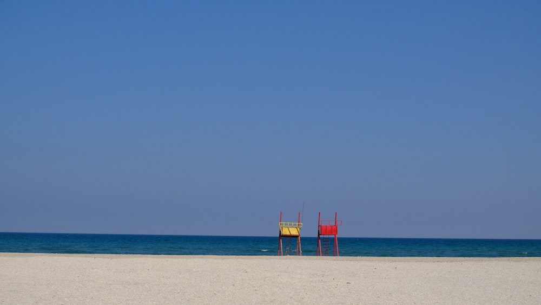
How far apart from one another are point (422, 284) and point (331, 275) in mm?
3778

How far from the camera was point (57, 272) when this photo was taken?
21.2 metres

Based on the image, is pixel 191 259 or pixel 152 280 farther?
pixel 191 259

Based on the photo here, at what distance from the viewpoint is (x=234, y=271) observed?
2270 cm

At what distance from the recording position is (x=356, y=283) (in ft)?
62.5

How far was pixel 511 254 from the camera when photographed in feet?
212

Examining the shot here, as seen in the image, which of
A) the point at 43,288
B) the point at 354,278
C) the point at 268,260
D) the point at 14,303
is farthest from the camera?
the point at 268,260

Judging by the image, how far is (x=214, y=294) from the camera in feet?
52.1

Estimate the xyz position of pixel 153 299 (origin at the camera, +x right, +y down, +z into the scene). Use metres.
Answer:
(-3.22, 4.05, 14.92)

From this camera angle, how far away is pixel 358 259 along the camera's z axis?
33.2 m

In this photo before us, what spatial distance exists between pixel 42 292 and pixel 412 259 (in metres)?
23.8

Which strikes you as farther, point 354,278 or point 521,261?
point 521,261

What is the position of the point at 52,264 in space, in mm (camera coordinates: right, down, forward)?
(-9883, 5070, 24469)

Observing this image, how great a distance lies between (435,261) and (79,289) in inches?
858

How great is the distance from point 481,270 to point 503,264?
4651 mm

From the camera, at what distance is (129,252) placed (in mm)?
62562

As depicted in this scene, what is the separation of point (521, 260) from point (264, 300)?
24297 millimetres

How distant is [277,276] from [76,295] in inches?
310

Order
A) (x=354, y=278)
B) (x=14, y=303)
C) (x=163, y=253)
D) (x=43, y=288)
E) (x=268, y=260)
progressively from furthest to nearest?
(x=163, y=253), (x=268, y=260), (x=354, y=278), (x=43, y=288), (x=14, y=303)

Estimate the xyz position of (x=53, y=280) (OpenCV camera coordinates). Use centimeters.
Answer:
(-739, 437, 1842)

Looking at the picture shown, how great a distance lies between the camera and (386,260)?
31.4m

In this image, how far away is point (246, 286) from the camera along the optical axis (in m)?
17.8

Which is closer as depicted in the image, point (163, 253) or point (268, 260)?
point (268, 260)
